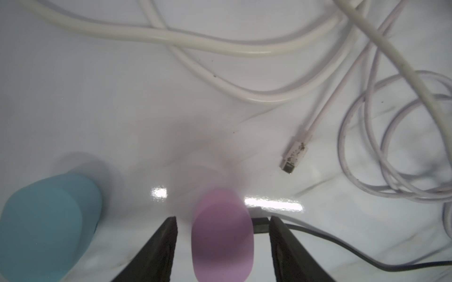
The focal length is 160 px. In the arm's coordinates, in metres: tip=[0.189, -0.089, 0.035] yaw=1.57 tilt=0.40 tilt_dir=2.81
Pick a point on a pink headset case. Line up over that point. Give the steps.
Pink headset case: pixel (221, 234)
Going straight down, the gripper lands at: (224, 226)
Error right in the picture ≈ -0.001 m
Error up in the picture ≈ -0.003 m
Picture right, in the arm's axes = (cos(yaw), sin(yaw)) = (cos(1.57), sin(1.57)) = (0.001, 1.000)
Picture up, in the arm's axes = (-sin(yaw), cos(yaw)) = (-1.000, 0.001)
Move = error right * picture right + error up * picture up = -0.001 * (0.001, 1.000) + (-0.003) * (-1.000, 0.001) = (0.003, -0.001) m
Goal = tip + move = (0.189, -0.089) + (0.003, -0.001) = (0.192, -0.090) m
Distance to move = sqrt(0.003^2 + (-0.001)^2) = 0.003 m
Lined up already (within 0.02 m)? 0.003 < 0.02, so yes
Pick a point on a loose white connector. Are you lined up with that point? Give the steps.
Loose white connector: pixel (294, 156)
Going straight down, the gripper lands at: (224, 226)
Error right in the picture ≈ 0.057 m
Error up in the picture ≈ 0.034 m
Picture right, in the arm's axes = (cos(yaw), sin(yaw)) = (cos(1.57), sin(1.57)) = (0.001, 1.000)
Picture up, in the arm's axes = (-sin(yaw), cos(yaw)) = (-1.000, 0.001)
Move = error right * picture right + error up * picture up = 0.057 * (0.001, 1.000) + 0.034 * (-1.000, 0.001) = (-0.034, 0.057) m
Goal = tip + move = (0.189, -0.089) + (-0.034, 0.057) = (0.155, -0.032) m
Distance to move = sqrt((-0.034)^2 + 0.057^2) = 0.066 m
Lined up (within 0.02 m)? 0.066 >= 0.02, so no
